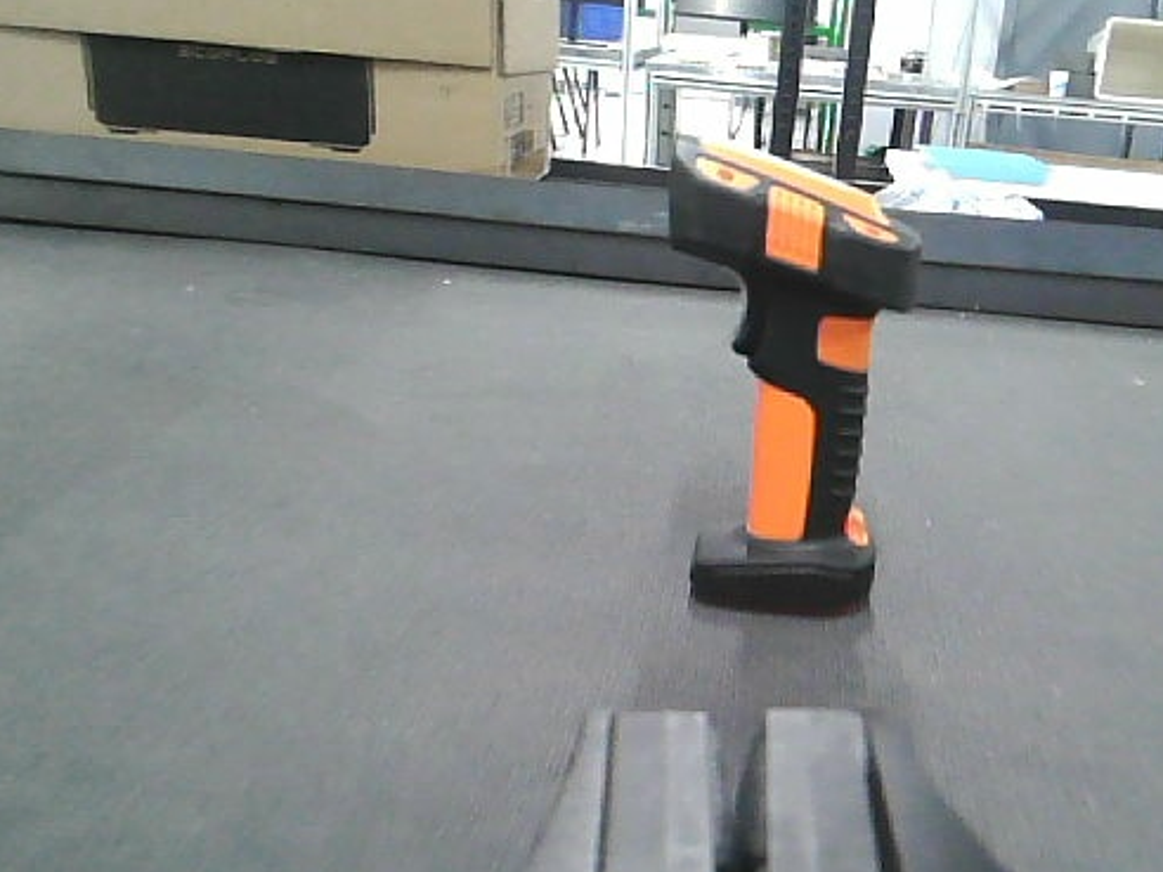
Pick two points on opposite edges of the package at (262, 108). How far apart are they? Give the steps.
Real size: about 8.3 cm
Opposite edges: (259, 152), (268, 51)
Apparent size = sqrt((268 - 259)^2 + (152 - 51)^2) = 101 px
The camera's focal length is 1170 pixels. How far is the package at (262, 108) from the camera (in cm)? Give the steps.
Distance = focal length * real size / apparent size = 1170 * 8.3 / 101 = 96.1 cm
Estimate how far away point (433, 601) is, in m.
0.470
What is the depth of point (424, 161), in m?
1.014
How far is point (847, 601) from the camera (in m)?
0.468
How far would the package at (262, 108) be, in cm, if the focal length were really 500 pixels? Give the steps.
Distance = focal length * real size / apparent size = 500 * 8.3 / 101 = 41.1 cm
